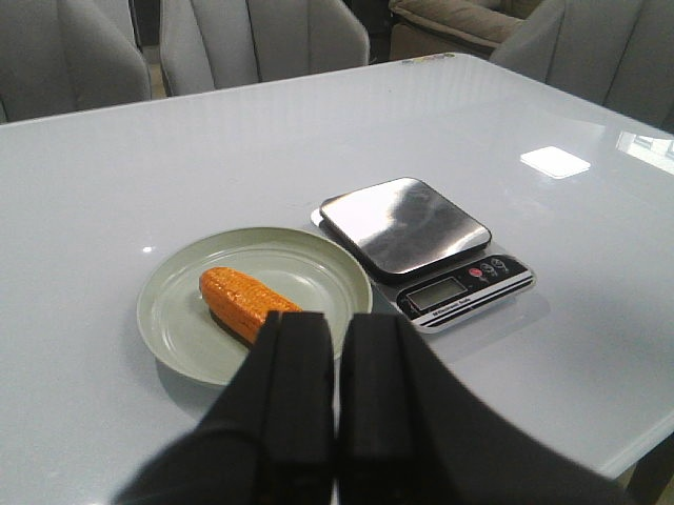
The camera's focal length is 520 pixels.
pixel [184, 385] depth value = 0.397 m
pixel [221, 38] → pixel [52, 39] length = 0.334 m
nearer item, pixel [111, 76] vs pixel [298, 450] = pixel [298, 450]
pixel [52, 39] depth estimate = 0.970 m
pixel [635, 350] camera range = 0.449 m
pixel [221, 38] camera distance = 1.145 m
